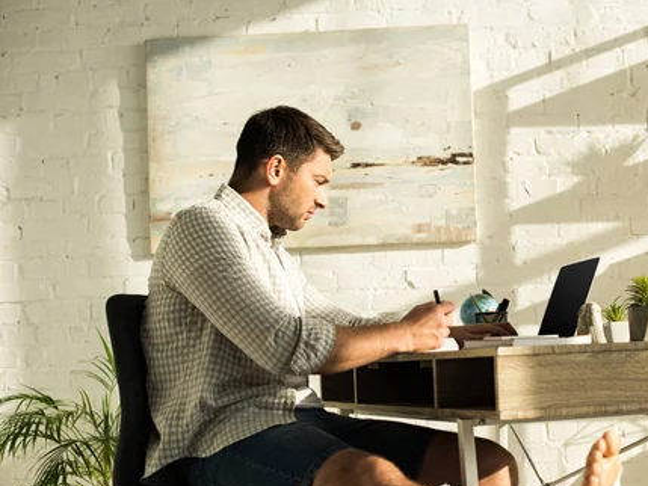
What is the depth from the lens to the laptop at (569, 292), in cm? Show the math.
Edge pixels: (586, 259), (560, 337)
True span across the view ≈ 19.2 cm
Span in the image = √((586 - 560)² + (337 - 259)²) = 82 px
Focal length ≈ 1180 px
Distance from the camera = focal length · true span / span in the image = 1180 · 19.2 / 82 = 276.3 cm
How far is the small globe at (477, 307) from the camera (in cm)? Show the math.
Edge pixels: (459, 318), (493, 296)
True span across the view ≈ 10.6 cm
Span in the image = √((493 - 459)² + (318 - 296)²) = 40 px
Distance from the camera = focal length · true span / span in the image = 1180 · 10.6 / 40 = 312.7 cm
